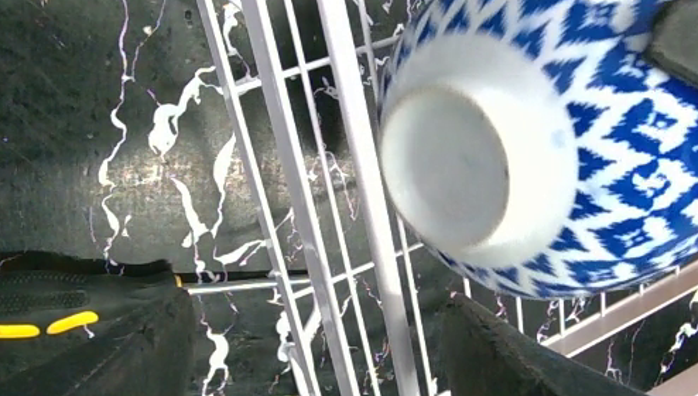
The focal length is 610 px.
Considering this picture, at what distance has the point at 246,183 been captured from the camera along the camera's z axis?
10.42 inches

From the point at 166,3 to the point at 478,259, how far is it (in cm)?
15.0

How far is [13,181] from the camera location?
8.87 inches

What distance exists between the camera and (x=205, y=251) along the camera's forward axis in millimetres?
266

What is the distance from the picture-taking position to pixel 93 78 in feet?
0.74

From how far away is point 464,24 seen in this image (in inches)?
6.65

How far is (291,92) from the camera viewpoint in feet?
0.86

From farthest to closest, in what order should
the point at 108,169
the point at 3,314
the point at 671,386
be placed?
the point at 671,386 → the point at 108,169 → the point at 3,314

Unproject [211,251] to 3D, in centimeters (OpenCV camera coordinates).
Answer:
(-6.1, 2.4, 26.7)

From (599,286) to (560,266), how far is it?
0.051 feet

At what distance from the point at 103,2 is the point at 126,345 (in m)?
0.16

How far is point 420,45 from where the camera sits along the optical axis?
0.587ft

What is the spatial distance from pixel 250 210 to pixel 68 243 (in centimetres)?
7.6

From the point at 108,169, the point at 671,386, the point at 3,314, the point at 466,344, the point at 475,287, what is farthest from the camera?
the point at 475,287

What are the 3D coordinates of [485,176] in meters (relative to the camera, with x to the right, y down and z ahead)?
(0.035, -0.005, 0.160)

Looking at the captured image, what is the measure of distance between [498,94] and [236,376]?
199 millimetres

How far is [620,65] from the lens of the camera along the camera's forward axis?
0.15 m

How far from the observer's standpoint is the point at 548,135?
15.3 cm

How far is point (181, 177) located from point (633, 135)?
0.17m

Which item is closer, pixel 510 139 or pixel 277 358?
pixel 510 139

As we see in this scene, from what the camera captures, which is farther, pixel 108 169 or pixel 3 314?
pixel 108 169

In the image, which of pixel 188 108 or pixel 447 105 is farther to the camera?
pixel 188 108

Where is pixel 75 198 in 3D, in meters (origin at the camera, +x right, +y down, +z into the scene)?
(-0.108, 0.000, 0.237)
